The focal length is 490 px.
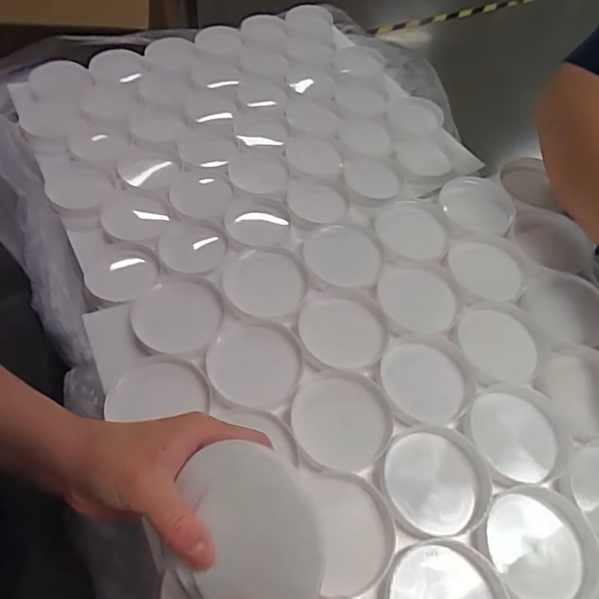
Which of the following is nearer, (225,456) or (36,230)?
(225,456)

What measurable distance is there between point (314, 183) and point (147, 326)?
0.311m

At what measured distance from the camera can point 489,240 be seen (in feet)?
1.593

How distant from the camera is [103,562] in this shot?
1.209ft

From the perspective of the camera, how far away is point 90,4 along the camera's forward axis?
1191 mm

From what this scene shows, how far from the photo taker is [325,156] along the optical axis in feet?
2.163

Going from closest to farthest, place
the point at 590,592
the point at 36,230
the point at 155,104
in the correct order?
the point at 590,592
the point at 36,230
the point at 155,104

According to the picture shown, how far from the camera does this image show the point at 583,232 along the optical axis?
50.1 cm

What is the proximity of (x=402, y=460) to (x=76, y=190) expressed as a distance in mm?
480

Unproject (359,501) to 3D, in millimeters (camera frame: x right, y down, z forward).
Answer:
(43, 144, 349)

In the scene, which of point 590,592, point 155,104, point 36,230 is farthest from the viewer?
point 155,104

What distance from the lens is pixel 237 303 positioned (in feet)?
1.390

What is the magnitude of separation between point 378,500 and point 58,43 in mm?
727

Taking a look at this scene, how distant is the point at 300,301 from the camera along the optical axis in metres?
0.434

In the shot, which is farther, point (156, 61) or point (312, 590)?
point (156, 61)

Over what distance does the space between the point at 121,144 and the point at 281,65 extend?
0.291 meters

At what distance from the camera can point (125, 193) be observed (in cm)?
59.8

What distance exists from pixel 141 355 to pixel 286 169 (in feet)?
1.103

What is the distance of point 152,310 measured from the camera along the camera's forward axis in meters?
0.423

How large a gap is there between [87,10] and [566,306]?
130.1cm

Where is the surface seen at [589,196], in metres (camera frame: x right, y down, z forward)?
(0.290, -0.103, 0.490)

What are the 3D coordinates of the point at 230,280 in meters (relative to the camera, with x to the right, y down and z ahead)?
(-0.062, -0.017, 0.439)

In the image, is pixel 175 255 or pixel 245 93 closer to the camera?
pixel 175 255
